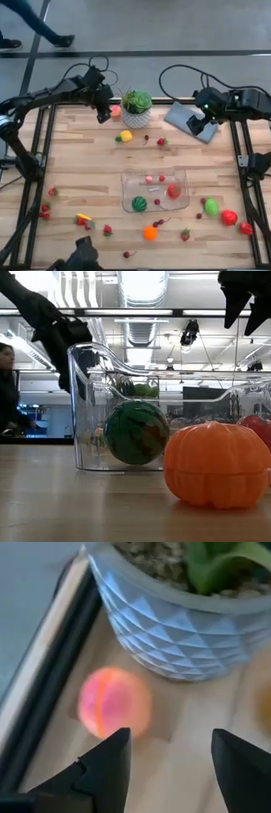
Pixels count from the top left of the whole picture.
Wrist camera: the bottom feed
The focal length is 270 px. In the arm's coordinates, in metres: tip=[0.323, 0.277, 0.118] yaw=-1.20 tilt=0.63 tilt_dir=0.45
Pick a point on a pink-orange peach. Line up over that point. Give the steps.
Pink-orange peach: pixel (114, 701)
Spot straight below the gripper: (169, 753)
Error right in the picture ≈ -0.037 m
Error up in the picture ≈ 0.033 m
Picture right, in the arm's axes = (cos(yaw), sin(yaw)) = (cos(-1.20), sin(-1.20)) = (0.362, -0.932)
Picture up, in the arm's axes = (-sin(yaw), cos(yaw)) = (0.932, 0.362)
Move = error right · picture right + error up · picture up = -0.037 · (0.362, -0.932) + 0.033 · (0.932, 0.362) = (0.017, 0.046) m
New position = tip + move = (0.323, 0.277) + (0.017, 0.046) = (0.340, 0.323) m
Distance to move = √(0.017² + 0.046²) = 0.049 m
Lined up before moving (within 0.02 m)? 0.049 ≥ 0.02, so no
